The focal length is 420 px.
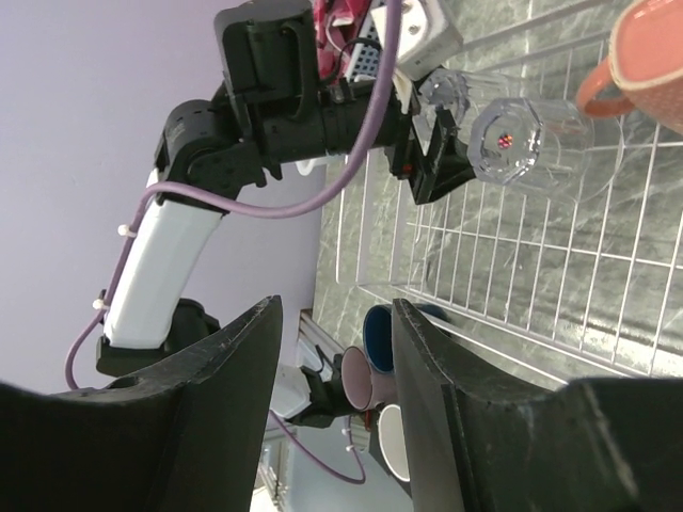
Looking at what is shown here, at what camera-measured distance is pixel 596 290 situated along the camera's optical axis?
1.253 feet

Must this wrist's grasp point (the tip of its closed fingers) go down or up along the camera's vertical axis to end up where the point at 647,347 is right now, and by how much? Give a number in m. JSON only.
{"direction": "down", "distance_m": 0.059}

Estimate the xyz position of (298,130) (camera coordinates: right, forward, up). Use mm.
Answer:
(-40, 325, 96)

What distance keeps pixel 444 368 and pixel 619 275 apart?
35.4cm

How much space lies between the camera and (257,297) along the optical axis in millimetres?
929

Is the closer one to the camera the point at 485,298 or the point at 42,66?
the point at 485,298

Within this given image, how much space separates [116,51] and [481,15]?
596 mm

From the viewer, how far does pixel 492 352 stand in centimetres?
48.8

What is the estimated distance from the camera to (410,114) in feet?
1.050

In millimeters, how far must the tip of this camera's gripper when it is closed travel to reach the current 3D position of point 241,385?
57

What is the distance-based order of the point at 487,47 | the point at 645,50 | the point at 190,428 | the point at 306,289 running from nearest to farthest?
the point at 190,428 → the point at 645,50 → the point at 487,47 → the point at 306,289

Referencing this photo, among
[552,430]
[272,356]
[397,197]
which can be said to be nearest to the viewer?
[552,430]

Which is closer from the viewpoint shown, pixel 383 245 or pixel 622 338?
pixel 622 338

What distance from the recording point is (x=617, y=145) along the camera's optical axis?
1.198 feet

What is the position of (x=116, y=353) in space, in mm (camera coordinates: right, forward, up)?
(-226, 404, -97)

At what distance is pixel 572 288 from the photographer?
1.319 ft

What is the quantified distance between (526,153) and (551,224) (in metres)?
0.153

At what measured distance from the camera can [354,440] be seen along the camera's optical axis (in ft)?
2.494

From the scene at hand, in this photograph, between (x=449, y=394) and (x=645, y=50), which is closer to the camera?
(x=449, y=394)

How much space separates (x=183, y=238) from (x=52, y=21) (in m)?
0.572

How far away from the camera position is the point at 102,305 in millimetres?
430

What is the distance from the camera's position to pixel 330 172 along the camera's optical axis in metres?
0.865

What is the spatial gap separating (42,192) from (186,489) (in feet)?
2.665

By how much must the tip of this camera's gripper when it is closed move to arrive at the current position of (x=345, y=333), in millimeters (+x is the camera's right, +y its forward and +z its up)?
(-3, 656, -134)

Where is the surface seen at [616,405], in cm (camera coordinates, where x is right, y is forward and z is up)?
(2.1, 3.3, -1.2)

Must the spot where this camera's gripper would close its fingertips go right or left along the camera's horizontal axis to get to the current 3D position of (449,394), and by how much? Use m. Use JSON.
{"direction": "right", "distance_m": 0.021}

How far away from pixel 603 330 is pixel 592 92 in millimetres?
220
